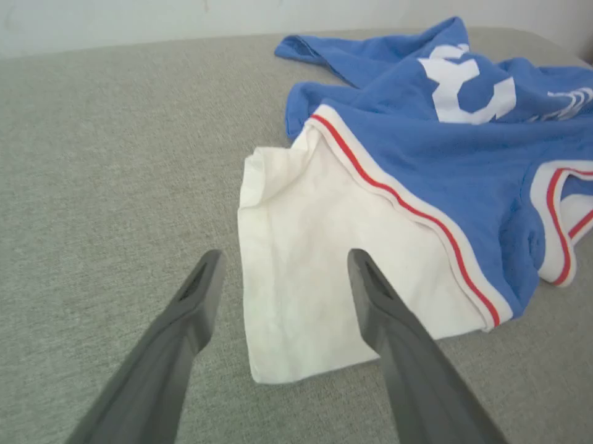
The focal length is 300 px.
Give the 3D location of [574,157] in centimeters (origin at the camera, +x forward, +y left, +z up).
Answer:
(23.8, -22.7, 5.3)

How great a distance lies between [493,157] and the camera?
21.9cm

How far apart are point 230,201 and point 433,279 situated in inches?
4.94

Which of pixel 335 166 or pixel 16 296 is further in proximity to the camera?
pixel 335 166

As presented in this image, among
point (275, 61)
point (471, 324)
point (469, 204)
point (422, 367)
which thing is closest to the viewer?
point (422, 367)

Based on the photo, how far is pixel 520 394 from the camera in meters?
0.150

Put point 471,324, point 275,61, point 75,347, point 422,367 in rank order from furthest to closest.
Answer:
point 275,61
point 471,324
point 75,347
point 422,367

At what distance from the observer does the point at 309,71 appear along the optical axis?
0.288 metres

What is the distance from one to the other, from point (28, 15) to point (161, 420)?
0.490m

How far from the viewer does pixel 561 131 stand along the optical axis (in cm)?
23.5

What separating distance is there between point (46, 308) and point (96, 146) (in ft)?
0.361

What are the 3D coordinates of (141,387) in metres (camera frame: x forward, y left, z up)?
(0.059, 0.032, -0.034)

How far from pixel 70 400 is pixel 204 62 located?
0.277 meters

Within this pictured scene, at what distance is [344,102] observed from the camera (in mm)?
217

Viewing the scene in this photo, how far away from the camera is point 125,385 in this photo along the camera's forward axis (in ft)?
0.192

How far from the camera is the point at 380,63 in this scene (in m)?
0.283

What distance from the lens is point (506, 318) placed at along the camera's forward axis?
15.6 centimetres

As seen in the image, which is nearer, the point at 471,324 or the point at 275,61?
the point at 471,324

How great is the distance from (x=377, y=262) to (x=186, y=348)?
0.389 ft

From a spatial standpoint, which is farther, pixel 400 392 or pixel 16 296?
pixel 16 296

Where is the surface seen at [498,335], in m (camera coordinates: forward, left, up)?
(0.166, -0.116, -0.065)

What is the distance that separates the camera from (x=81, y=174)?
0.184 metres

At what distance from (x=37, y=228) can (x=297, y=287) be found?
14.4 centimetres
